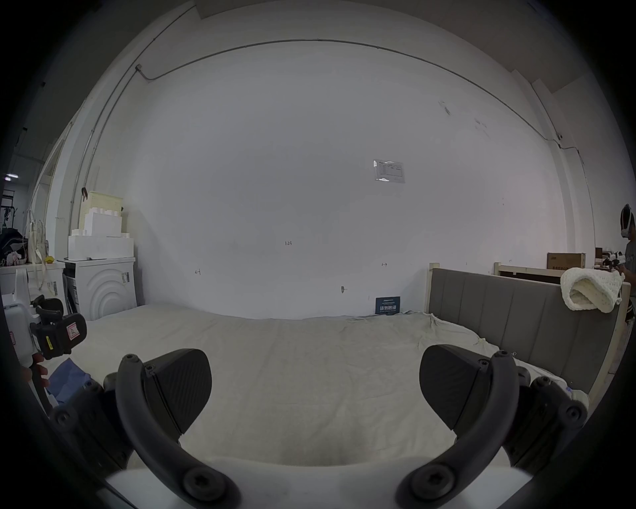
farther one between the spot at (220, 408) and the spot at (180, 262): The spot at (180, 262).
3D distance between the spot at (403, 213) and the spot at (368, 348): 89.5 cm.
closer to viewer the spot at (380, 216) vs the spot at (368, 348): The spot at (368, 348).
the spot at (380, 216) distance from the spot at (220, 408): 124.2 cm.
